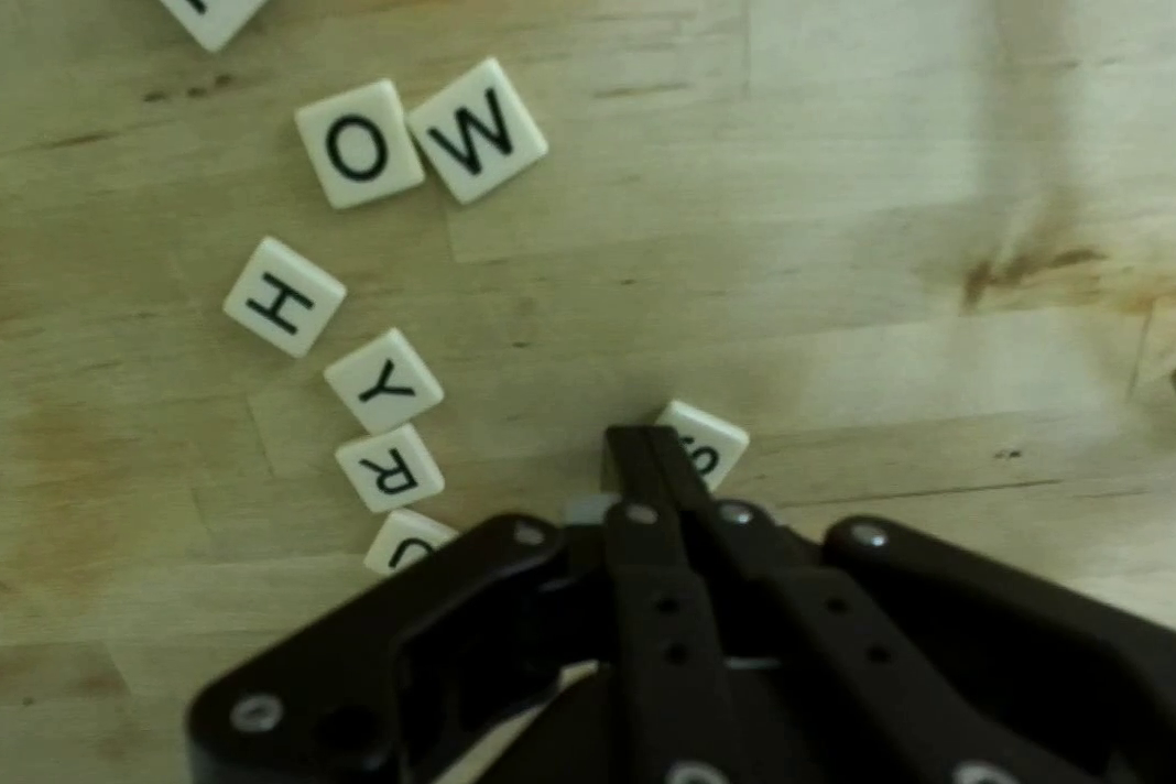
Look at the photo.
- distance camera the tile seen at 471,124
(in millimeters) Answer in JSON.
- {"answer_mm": 141}
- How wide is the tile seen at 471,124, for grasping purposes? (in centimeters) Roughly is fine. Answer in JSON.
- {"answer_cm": 2}
